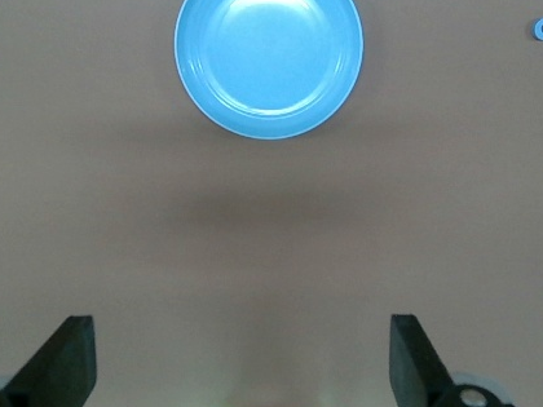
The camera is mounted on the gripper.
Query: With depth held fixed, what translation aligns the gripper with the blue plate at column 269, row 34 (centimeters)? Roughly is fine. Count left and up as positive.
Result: (+0, +14)
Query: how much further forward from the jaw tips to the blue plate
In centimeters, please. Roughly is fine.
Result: 39
